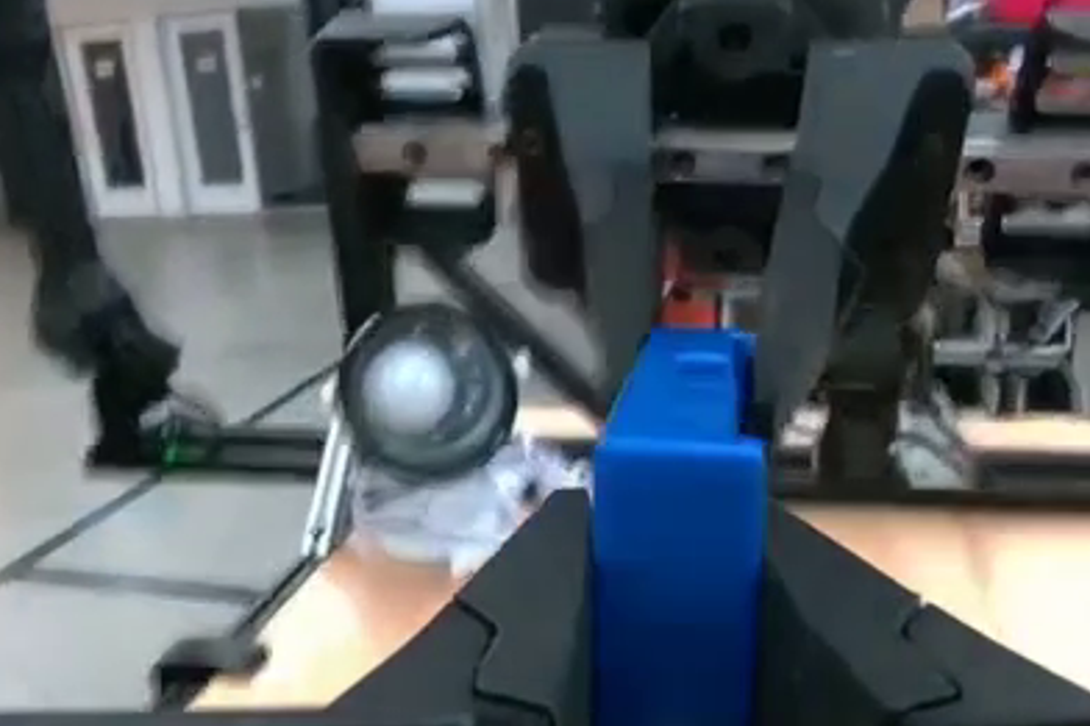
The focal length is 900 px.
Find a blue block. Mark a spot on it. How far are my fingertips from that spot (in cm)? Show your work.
Where the fingertips would meet: pixel (651, 523), depth ≈ 10.9 cm
Blue block: pixel (677, 460), depth ≈ 8.3 cm
Ahead = object depth − fingertip depth = 8.3 − 10.9 = -2.6 cm
Right of the fingertips ≈ 0.0 cm
Down from the fingertips ≈ -1.0 cm
Distance = √(ahead² + right² + down²) = √((-2.6)² + 0.0² + (-1.0)²) = 2.8 cm
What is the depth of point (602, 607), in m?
0.08
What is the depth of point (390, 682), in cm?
6.1
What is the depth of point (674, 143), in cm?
19.1
